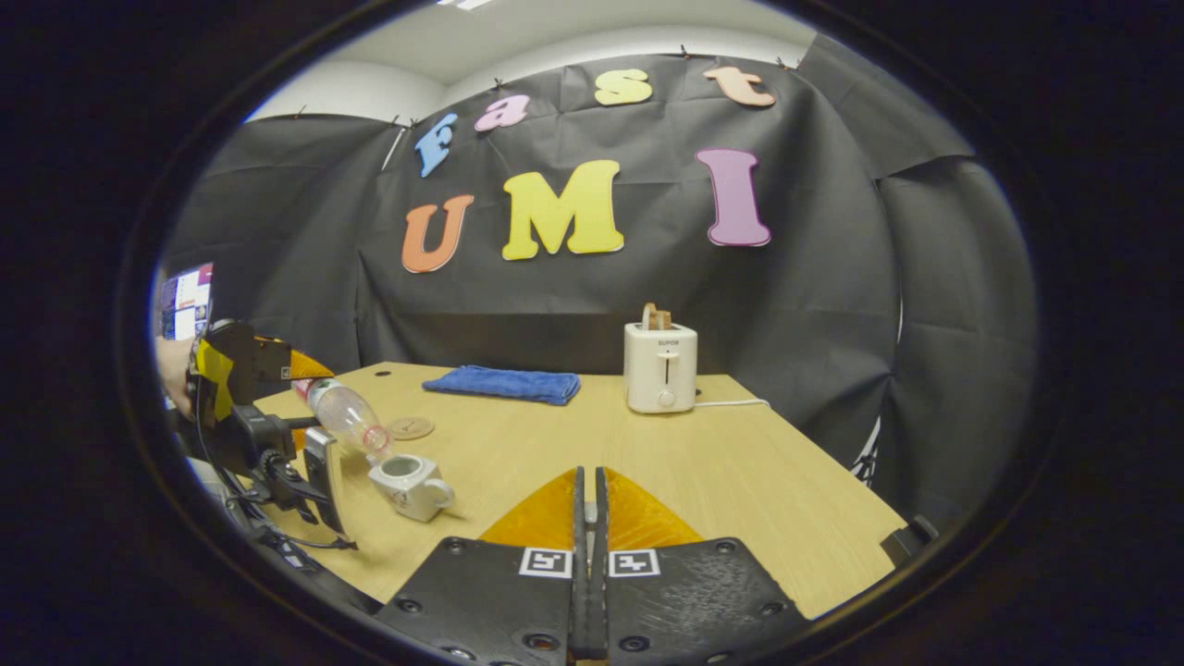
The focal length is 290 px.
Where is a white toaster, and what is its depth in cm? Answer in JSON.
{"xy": [659, 367], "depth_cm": 49.8}
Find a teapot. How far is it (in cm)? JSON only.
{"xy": [407, 481], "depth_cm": 18.8}
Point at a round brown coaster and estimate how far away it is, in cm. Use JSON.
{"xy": [411, 427], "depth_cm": 41.0}
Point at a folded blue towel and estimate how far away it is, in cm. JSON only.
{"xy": [504, 383], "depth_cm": 64.4}
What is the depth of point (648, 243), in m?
0.686
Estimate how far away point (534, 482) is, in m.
0.303
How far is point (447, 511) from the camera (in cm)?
22.3
